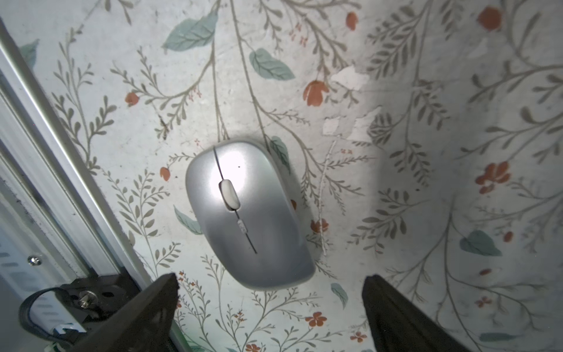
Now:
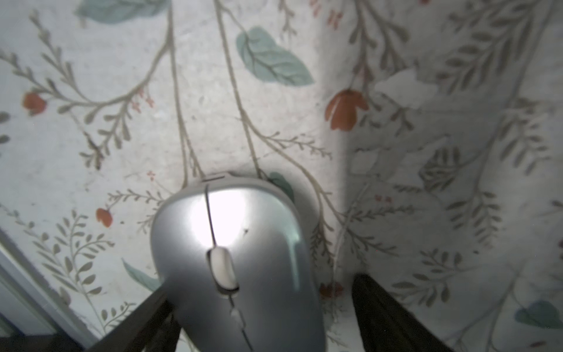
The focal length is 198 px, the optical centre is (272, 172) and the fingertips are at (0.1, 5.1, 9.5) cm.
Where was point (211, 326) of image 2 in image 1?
[226, 237]
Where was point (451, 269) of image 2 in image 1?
[403, 205]
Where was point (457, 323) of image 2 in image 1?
[417, 253]
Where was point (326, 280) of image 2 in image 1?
[315, 218]
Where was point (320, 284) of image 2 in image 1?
[311, 220]
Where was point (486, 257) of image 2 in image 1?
[425, 193]
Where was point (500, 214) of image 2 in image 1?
[428, 159]
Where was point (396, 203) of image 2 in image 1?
[355, 154]
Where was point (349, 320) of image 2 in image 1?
[335, 252]
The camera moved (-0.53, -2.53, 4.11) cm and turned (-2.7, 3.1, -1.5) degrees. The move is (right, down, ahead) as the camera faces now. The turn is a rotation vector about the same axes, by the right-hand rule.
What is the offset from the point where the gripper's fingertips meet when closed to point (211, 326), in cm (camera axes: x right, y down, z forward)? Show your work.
Same point in image 1: (226, 237)
Lens distortion: small
With the camera's turn undone = (226, 237) rotated by (2.7, -3.1, 1.5) degrees = (214, 226)
Shift in y = 226 - 326 = -100 px
Pixels from centre = 226 - 172 = 54 px
Depth = (focal length * move down - pixels from centre * move ahead) / shift = (198 * (-2.53) - 54 * 4.11) / (-100) = (-500.94 - 221.94) / (-100) = -722.88 / (-100) = 7.2 cm
Right of the camera: about -2.2 cm
Down from the camera: about 5.3 cm
From the fingertips = (right, down, depth) - fingertips = (-2.2, 5.3, 7.2) - (0.1, 5.1, 9.5) = (-2.3, 0.2, -2.3) cm
Between the fingers? maybe
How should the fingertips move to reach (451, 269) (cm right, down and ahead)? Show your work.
Same point in image 1: (403, 205)
Lens distortion: small
With the camera's turn undone = (403, 205) rotated by (2.7, -3.1, 1.5) degrees = (387, 198)
Shift in y = 198 - 269 = -71 px
Pixels from centre = 198 - 172 = 26 px
Depth = (focal length * move down - pixels from centre * move ahead) / shift = (198 * (-2.53) - 26 * 4.11) / (-71) = (-500.94 - 106.86) / (-71) = -607.8 / (-71) = 8.6 cm
Right of the camera: about 7.8 cm
Down from the camera: about 3.9 cm
From the fingertips = (right, down, depth) - fingertips = (7.8, 3.9, 8.6) - (0.1, 5.1, 9.5) = (7.7, -1.2, -0.9) cm
Between the fingers? no
